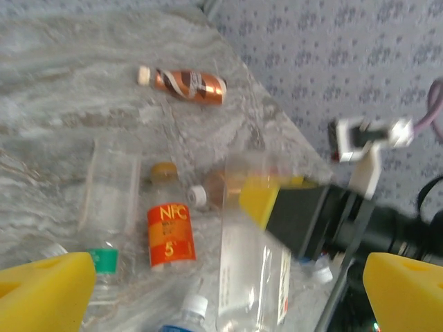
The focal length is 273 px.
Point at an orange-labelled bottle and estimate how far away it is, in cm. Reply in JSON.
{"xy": [170, 234], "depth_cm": 34.0}
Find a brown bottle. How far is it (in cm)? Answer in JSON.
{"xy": [183, 82], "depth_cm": 49.4}
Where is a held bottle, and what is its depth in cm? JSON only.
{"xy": [252, 277], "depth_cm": 24.9}
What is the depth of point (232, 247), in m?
0.249
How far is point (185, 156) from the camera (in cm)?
47.8
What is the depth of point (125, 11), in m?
0.570
